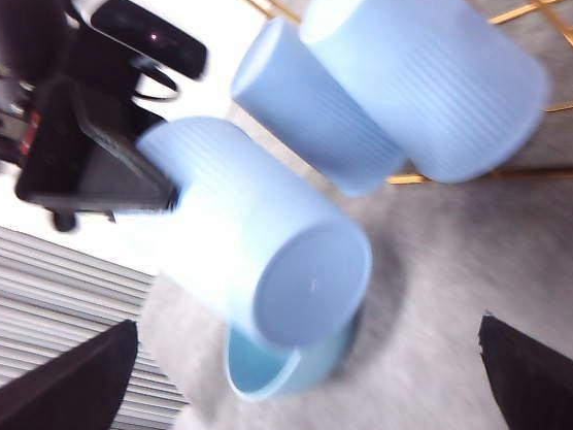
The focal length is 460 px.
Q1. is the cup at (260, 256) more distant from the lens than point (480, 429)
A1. Nope

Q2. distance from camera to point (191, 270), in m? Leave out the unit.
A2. 0.206

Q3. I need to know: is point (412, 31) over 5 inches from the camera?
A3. Yep

